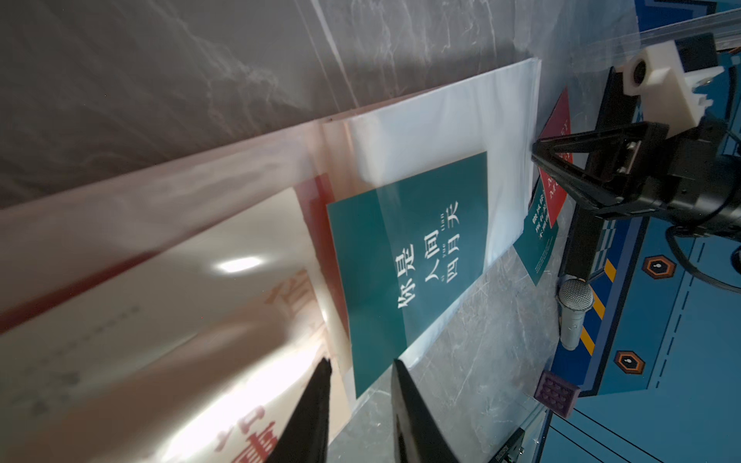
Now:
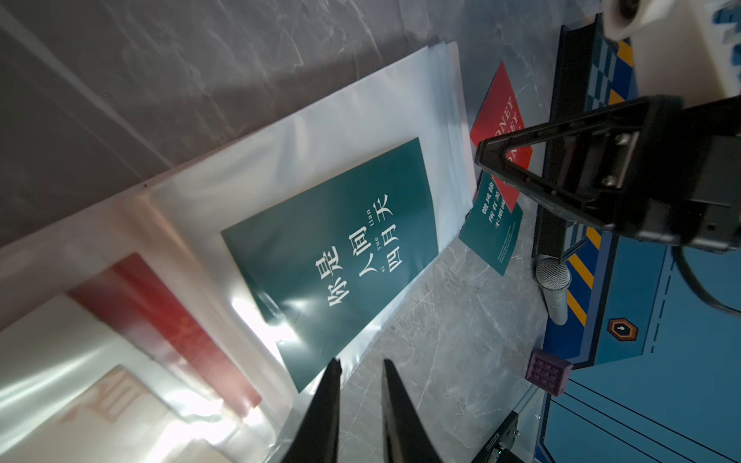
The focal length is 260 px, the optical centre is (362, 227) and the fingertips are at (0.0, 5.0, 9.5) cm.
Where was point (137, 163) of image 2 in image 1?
[338, 96]
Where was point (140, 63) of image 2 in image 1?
[359, 14]
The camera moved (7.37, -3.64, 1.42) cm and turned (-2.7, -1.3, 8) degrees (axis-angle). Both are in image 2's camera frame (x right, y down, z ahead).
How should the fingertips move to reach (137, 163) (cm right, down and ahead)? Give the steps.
Match in image 1: (338, 96)
Lens distortion: small
Corrected for the turn = (338, 96) rotated by (2.7, 1.3, -8) degrees = (324, 85)
Shift in x = 324 - 137 = 187 px
Pixels from centre = 324 - 362 = -38 px
Depth = (focal length * move right - pixels from centre * move ahead) / shift = (260 * 7.37 - (-38) * 1.42) / 187 = (1916.2 - (-53.96)) / 187 = 1970.16 / 187 = 10.5 cm
Right of the camera ~ -9.1 cm
Down from the camera ~ -2.4 cm
From the fingertips = (right, down, depth) - fingertips = (-9.1, -2.4, 10.5) - (0.0, 5.0, 9.5) = (-9.1, -7.4, 1.0) cm
Would closing now pinch that exact spot? no
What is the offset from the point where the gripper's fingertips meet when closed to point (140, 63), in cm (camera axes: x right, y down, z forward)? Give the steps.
Match in image 1: (359, 14)
Lens distortion: small
Corrected for the turn = (359, 14) rotated by (2.7, 1.3, -8) degrees = (333, -5)
Shift in x = 333 - 140 = 193 px
Pixels from centre = 333 - 362 = -29 px
Depth = (focal length * move right - pixels from centre * move ahead) / shift = (260 * 7.37 - (-29) * 1.42) / 193 = (1916.2 - (-41.18)) / 193 = 1957.38 / 193 = 10.1 cm
Right of the camera ~ -8.7 cm
Down from the camera ~ -6.0 cm
From the fingertips = (right, down, depth) - fingertips = (-8.7, -6.0, 10.1) - (0.0, 5.0, 9.5) = (-8.7, -11.0, 0.6) cm
Would closing now pinch that exact spot? no
